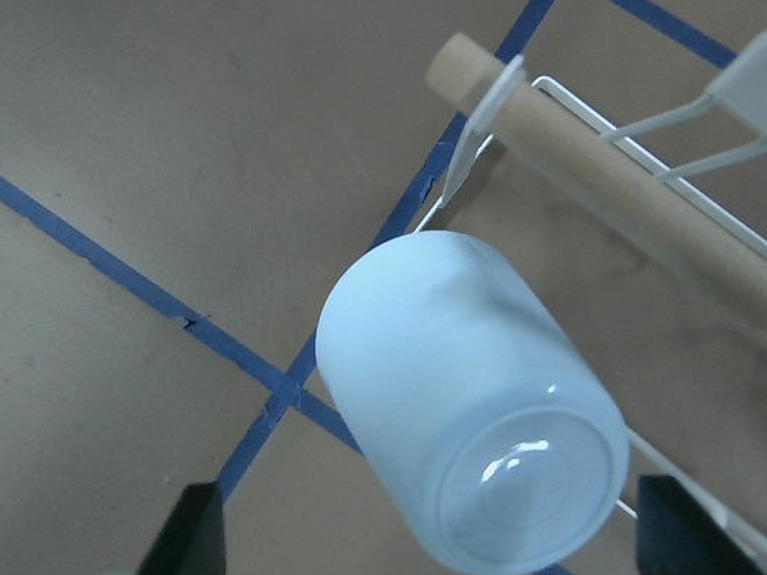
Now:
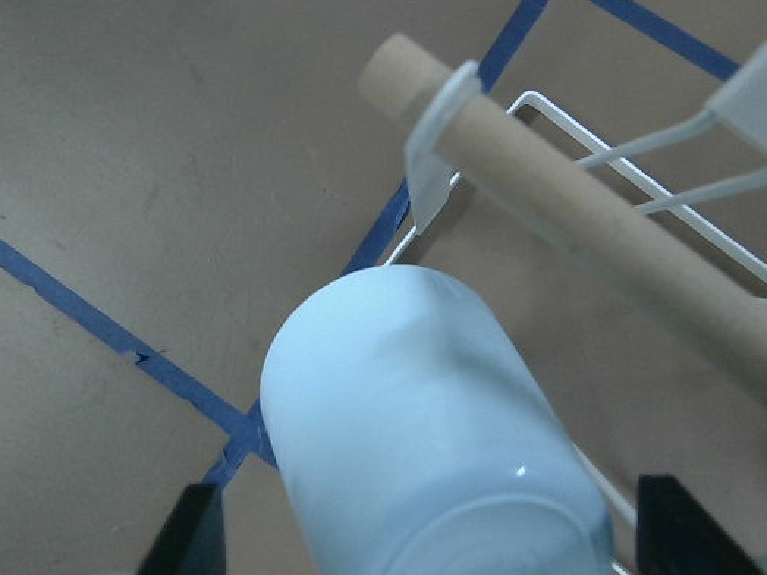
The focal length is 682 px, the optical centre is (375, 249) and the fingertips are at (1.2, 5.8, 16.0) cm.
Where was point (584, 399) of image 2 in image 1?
[590, 353]
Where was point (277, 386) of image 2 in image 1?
[336, 334]
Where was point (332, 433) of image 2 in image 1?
[392, 368]
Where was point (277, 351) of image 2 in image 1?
[334, 305]
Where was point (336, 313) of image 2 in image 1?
[385, 270]
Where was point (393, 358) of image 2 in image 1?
[442, 304]
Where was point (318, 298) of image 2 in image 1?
[367, 260]
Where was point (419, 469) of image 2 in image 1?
[469, 390]
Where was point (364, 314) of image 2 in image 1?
[412, 271]
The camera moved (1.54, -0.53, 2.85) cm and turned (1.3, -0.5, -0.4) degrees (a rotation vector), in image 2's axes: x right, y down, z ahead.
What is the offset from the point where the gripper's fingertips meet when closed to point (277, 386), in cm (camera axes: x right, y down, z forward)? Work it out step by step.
Match in image 1: (336, 334)
Lens distortion: small
Without the rotation = (336, 334) rotated by (-1.3, 0.5, 0.4) degrees = (341, 349)
Parallax in x = 341 - 277 = 64 px
Pixels from centre = 341 - 375 = -34 px
Depth = (focal length · move right - pixels from centre · move ahead) / parallax = (682 · 1.54 - (-34) · 2.85) / 64 = (1050.28 - (-96.9)) / 64 = 1147.18 / 64 = 17.9 cm
Right of the camera = (x - centre x) · depth / focal length = (277 - 375) · 17.9 / 682 = -2.6 cm
Down from the camera = (y - centre y) · depth / focal length = (386 - 249) · 17.9 / 682 = 3.6 cm
From the fingertips = (right, down, depth) - fingertips = (-2.6, 3.6, 17.9) - (1.2, 5.8, 16.0) = (-3.8, -2.2, 1.9) cm
Between the fingers? no
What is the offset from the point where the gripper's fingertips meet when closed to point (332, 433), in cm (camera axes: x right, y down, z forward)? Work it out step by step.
Match in image 1: (392, 368)
Lens distortion: small
Without the rotation = (392, 368) rotated by (-1.3, 0.5, 0.4) degrees = (397, 384)
Parallax in x = 397 - 332 = 65 px
Pixels from centre = 397 - 375 = 22 px
Depth = (focal length · move right - pixels from centre · move ahead) / parallax = (682 · 1.54 - 22 · 2.85) / 65 = (1050.28 - 62.7) / 65 = 987.58 / 65 = 15.2 cm
Right of the camera = (x - centre x) · depth / focal length = (332 - 375) · 15.2 / 682 = -1.0 cm
Down from the camera = (y - centre y) · depth / focal length = (433 - 249) · 15.2 / 682 = 4.1 cm
From the fingertips = (right, down, depth) - fingertips = (-1.0, 4.1, 15.2) - (1.2, 5.8, 16.0) = (-2.2, -1.7, -0.8) cm
Between the fingers? maybe
